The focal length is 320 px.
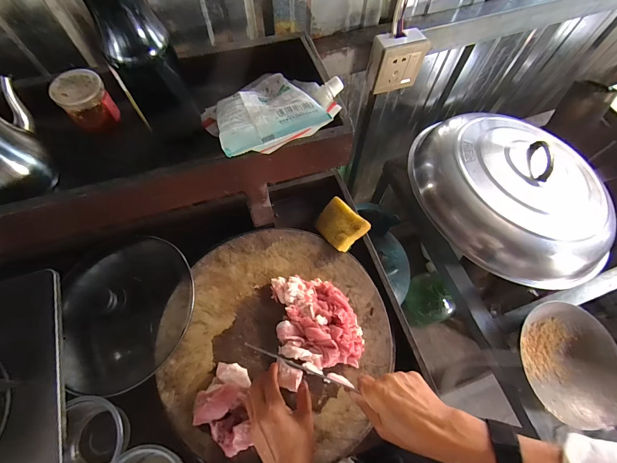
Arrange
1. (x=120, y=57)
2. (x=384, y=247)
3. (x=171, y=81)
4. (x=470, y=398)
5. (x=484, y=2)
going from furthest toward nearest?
(x=470, y=398) → (x=384, y=247) → (x=484, y=2) → (x=171, y=81) → (x=120, y=57)

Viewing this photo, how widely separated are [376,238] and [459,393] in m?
0.735

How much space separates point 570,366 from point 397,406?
54.9 cm

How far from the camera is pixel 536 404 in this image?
23.47 inches

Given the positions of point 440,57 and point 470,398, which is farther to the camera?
point 470,398

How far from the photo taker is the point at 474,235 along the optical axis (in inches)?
26.60

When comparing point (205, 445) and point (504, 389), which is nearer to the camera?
point (205, 445)

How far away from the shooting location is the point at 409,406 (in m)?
0.337

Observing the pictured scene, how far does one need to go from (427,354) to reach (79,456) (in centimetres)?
110.3

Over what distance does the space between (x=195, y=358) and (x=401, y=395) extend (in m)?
0.312

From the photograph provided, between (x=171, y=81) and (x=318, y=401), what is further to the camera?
(x=318, y=401)

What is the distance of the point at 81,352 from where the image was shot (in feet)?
1.691

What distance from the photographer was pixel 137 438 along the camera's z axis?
0.561 metres

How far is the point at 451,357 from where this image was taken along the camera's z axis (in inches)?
47.07

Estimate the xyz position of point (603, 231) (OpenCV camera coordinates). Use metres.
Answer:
(0.606, 0.000, 0.650)

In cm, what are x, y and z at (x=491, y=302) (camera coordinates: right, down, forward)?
(67.5, 26.2, 116.8)

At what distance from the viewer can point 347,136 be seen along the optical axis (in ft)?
1.247

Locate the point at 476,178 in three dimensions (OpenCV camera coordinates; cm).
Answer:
(34.6, -10.8, 65.4)

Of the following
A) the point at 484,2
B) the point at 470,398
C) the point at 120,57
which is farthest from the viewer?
the point at 470,398

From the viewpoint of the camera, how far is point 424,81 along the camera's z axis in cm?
73.3

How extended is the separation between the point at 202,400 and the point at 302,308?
0.187m

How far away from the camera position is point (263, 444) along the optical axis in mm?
378

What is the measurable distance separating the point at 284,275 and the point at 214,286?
11.9 centimetres
